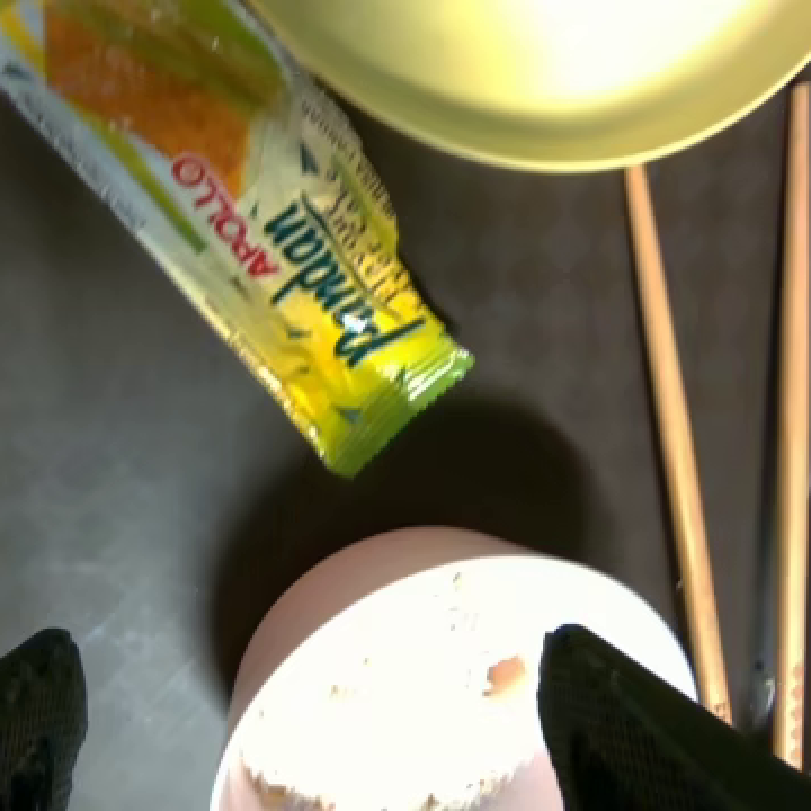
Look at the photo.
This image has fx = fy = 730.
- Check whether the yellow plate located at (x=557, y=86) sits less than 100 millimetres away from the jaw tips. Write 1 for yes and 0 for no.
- 0
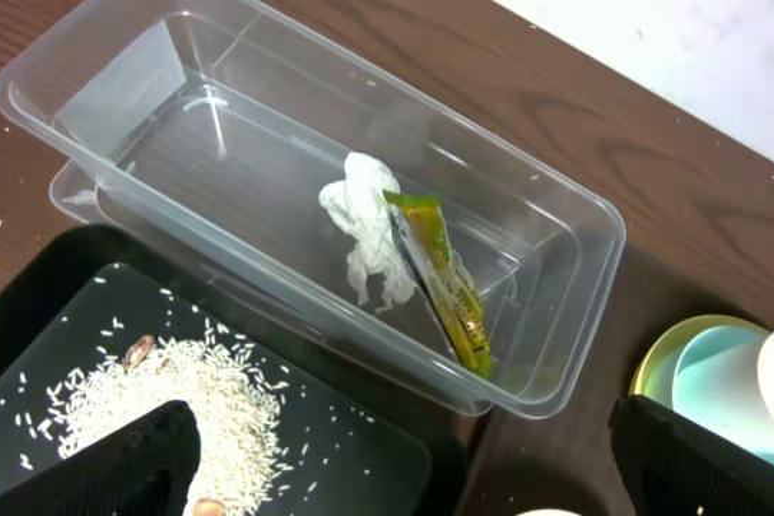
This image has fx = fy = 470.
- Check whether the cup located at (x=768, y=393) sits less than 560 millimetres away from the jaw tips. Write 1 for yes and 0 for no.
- 1
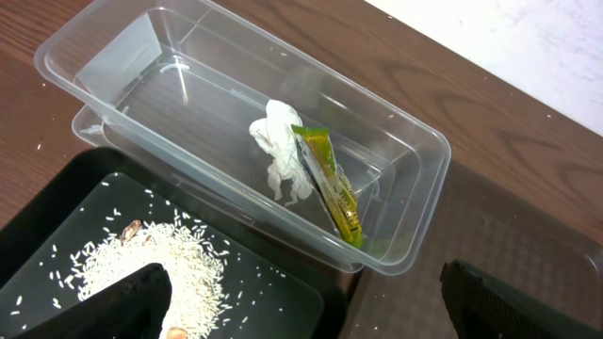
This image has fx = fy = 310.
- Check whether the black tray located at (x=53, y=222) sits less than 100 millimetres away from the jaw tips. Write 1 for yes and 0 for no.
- 0
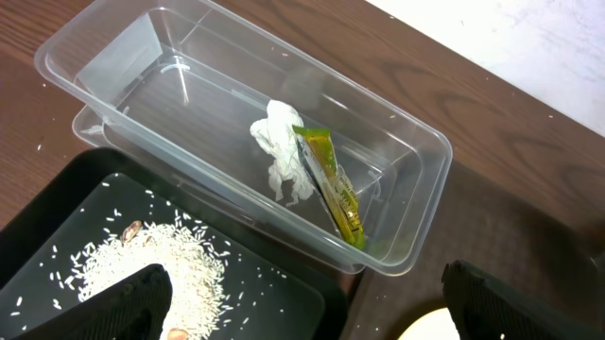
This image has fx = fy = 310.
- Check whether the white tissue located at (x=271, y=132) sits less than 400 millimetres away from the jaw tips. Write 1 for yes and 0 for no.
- 1
